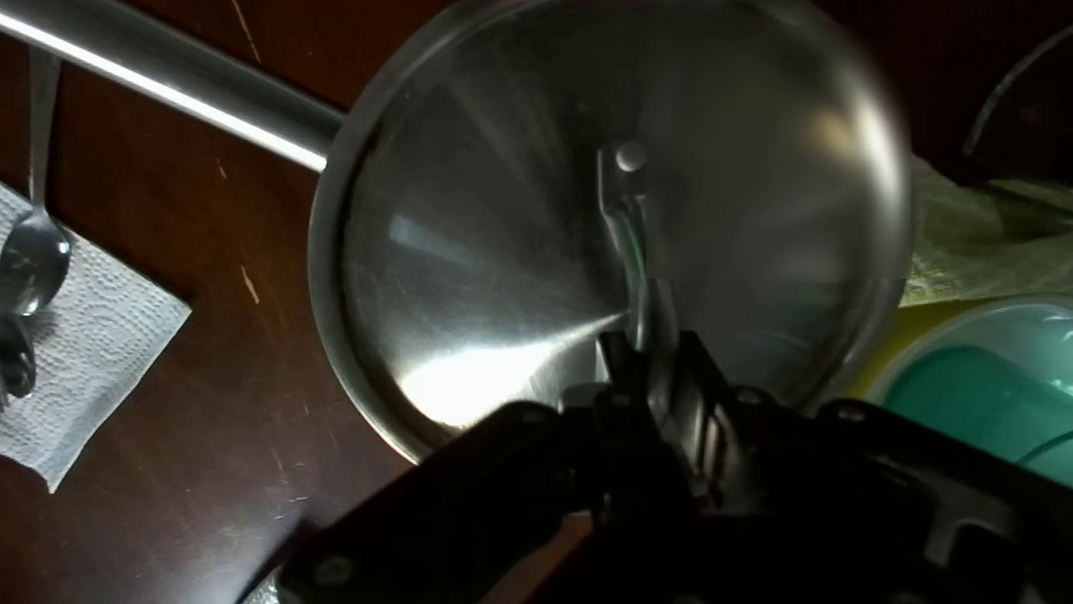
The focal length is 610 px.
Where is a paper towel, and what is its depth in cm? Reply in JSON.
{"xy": [110, 321], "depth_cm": 31.4}
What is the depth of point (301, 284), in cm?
31.0
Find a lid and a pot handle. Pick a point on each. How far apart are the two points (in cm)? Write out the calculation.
Lid: at (471, 288), depth ~ 18.4 cm
Pot handle: at (110, 39), depth ~ 17.6 cm
Difference in the image plane ~ 12.4 cm
Depth difference = 18.4 - 17.6 = 0.8 cm
Total distance = sqrt(difference in the image plane**2 + depth difference**2) = sqrt(12.4**2 + 0.8**2) = 12.4 cm
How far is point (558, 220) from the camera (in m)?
0.18
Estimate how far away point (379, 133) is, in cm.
16.5
